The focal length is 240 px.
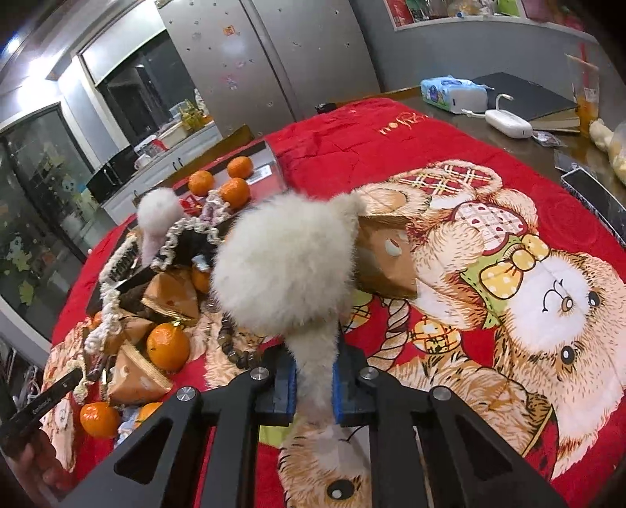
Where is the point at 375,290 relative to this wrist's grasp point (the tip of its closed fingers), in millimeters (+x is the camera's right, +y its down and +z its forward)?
(37, -21, 13)

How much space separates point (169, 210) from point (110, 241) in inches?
19.63

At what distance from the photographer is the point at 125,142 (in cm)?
151.3

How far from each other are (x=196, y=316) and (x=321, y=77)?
49.99 inches

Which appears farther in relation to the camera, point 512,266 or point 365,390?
point 512,266

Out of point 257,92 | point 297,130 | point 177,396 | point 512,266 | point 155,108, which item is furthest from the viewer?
point 155,108

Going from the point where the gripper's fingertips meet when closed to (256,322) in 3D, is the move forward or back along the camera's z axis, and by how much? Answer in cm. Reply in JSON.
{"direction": "back", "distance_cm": 4.6}

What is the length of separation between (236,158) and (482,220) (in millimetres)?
321

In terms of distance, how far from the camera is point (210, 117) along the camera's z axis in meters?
1.413

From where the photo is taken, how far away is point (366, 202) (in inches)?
8.27

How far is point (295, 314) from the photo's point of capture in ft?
0.274

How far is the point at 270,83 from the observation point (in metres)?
0.940

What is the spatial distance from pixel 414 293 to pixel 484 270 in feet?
0.170

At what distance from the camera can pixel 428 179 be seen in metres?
0.201

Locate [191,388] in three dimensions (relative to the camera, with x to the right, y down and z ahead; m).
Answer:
(-0.040, 0.041, 0.065)

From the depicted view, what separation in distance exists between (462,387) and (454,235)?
10.5 cm

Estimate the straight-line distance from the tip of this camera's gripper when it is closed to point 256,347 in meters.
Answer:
0.043

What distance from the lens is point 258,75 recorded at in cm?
90.1

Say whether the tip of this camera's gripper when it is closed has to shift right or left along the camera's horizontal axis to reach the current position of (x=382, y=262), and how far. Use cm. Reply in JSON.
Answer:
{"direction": "right", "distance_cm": 3.8}

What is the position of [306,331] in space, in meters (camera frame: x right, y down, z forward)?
(-0.002, 0.025, 0.088)

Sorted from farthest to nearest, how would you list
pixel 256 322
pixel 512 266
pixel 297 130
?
pixel 297 130 > pixel 512 266 > pixel 256 322

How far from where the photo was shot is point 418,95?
0.525m

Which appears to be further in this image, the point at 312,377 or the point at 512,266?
the point at 512,266

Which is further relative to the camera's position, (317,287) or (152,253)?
(152,253)

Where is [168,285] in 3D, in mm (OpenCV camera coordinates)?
(-114, 16, 166)

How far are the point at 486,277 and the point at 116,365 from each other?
0.279 m

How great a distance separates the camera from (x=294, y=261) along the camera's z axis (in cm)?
8.4
